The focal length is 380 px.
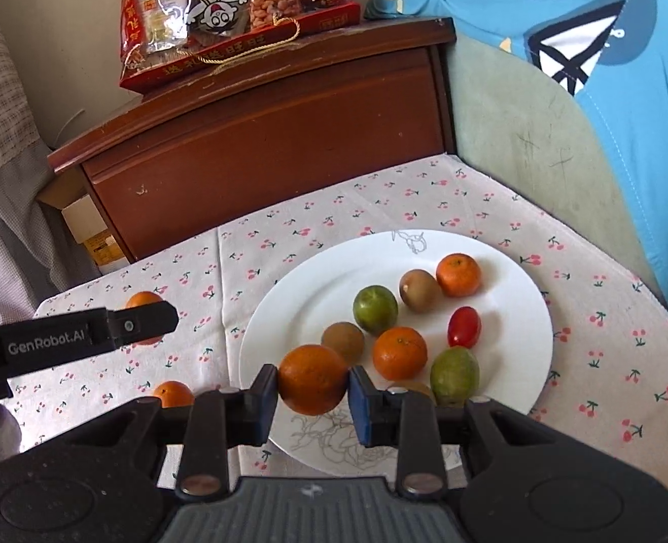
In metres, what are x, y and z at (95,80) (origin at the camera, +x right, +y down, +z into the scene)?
(-0.513, -0.426, 0.628)

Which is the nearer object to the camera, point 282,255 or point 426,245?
point 426,245

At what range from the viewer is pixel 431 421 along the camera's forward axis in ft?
0.259

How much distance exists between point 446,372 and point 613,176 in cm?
17.7

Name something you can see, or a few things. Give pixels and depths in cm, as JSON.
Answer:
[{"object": "red cherry tomato", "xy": [464, 326], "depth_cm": 21.4}, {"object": "cloth", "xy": [194, 351], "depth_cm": 27.8}]

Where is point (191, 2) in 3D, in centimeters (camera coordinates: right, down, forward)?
(-20.3, -40.2, 42.7)

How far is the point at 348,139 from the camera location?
0.417m

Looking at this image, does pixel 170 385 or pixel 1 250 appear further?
pixel 1 250

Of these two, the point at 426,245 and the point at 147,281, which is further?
the point at 147,281

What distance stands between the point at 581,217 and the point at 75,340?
0.329 m

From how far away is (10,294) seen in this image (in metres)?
0.451

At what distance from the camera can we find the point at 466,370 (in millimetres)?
181

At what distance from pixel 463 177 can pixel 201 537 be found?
0.403m

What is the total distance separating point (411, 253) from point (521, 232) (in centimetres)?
10.2

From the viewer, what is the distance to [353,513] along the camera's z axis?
0.049 m

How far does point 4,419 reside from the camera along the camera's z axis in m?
0.106

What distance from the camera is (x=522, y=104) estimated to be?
0.281m

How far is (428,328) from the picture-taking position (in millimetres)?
239
